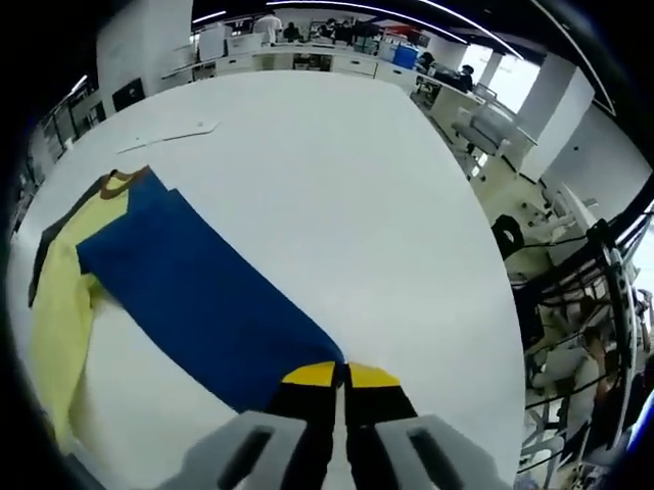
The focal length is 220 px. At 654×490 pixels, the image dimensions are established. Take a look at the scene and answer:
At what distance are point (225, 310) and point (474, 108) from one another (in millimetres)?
2821

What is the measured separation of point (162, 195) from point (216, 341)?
17.8 cm

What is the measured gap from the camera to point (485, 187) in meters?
1.810

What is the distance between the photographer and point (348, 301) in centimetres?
16.9

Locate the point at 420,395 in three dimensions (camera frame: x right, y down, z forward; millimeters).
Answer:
(66, 105, 138)

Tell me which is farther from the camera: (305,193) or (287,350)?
(305,193)

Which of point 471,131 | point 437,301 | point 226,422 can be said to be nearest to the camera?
point 226,422

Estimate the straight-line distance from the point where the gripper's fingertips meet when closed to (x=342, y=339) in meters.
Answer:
0.027

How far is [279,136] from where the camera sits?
279 millimetres

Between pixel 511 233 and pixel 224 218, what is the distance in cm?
156.2

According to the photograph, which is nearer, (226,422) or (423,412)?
(226,422)

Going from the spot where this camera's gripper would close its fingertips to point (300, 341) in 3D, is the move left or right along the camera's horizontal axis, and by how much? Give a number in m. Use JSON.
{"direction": "left", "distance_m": 0.034}

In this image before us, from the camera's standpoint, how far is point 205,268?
146 millimetres

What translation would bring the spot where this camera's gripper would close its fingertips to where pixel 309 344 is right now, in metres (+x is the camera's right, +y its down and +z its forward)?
(-0.029, -0.004, 0.000)

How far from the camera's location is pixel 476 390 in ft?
0.465

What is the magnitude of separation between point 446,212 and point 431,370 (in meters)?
0.191

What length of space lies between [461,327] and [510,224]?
1.398 metres

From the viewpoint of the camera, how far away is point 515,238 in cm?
103.0

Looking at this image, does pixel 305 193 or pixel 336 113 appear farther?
pixel 336 113

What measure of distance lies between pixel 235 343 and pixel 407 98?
0.777 metres

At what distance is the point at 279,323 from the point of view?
0.135 metres

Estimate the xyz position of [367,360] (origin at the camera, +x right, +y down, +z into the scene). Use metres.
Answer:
(0.022, 0.074, 0.148)

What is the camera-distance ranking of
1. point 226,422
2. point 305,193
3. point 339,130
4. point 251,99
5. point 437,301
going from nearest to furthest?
1. point 226,422
2. point 437,301
3. point 305,193
4. point 339,130
5. point 251,99

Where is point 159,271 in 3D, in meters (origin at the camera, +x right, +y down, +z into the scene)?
(-0.150, 0.007, 0.136)

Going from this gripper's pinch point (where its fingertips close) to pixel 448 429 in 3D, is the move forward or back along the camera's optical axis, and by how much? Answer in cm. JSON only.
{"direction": "back", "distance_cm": 8.0}

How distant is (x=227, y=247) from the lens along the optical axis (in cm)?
16.2

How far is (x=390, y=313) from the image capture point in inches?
6.67
